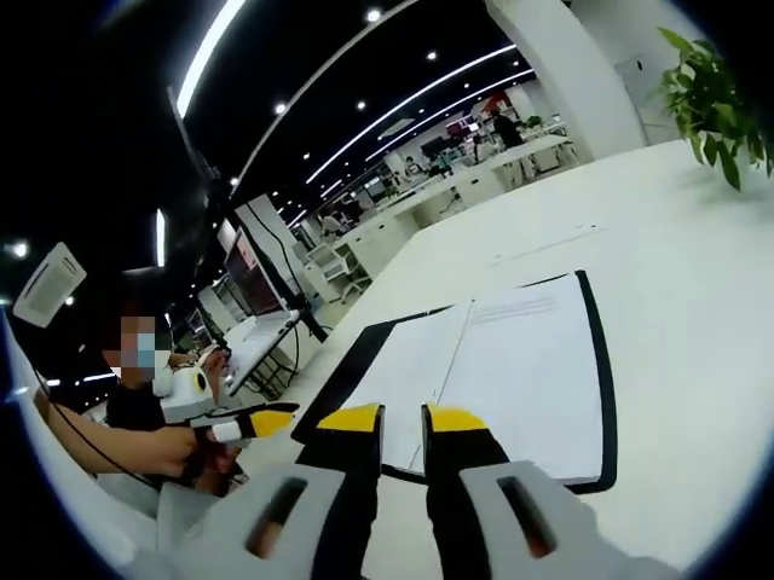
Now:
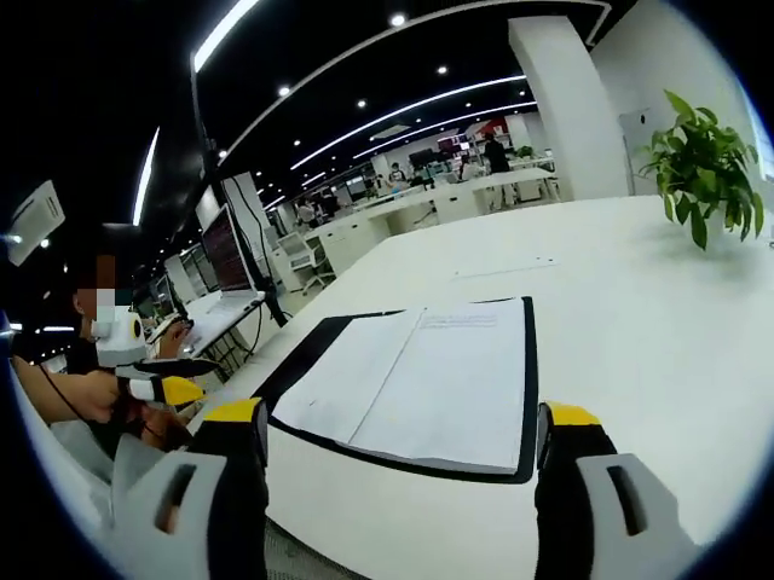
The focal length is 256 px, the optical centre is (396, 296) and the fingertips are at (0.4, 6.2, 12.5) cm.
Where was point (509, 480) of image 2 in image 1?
[593, 488]
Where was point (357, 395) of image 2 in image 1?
[413, 409]
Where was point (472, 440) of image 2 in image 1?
[549, 448]
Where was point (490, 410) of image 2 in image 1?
[565, 409]
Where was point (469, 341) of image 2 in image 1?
[528, 330]
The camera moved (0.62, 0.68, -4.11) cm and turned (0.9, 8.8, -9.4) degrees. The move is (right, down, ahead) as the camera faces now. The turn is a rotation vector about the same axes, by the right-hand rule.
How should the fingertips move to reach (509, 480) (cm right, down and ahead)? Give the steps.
In image 1: (593, 488)
Lens distortion: too large to triangulate
Estimated depth ≈ 16.9 cm
Right of the camera ≈ 10.1 cm
Down from the camera ≈ 16.5 cm
From the fingertips = (right, down, depth) - fingertips = (10.1, 16.5, 16.9) - (0.4, 6.2, 12.5) = (9.7, 10.3, 4.4) cm
If I closed now, would that point be between the fingertips? no
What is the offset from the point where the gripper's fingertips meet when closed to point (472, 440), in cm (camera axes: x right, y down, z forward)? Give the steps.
In image 1: (549, 448)
Lens distortion: too large to triangulate
Estimated depth ≈ 21.4 cm
Right of the camera ≈ 7.4 cm
Down from the camera ≈ 14.1 cm
From the fingertips = (right, down, depth) - fingertips = (7.4, 14.1, 21.4) - (0.4, 6.2, 12.5) = (7.0, 7.9, 8.9) cm
If I closed now, would that point be between the fingertips? no
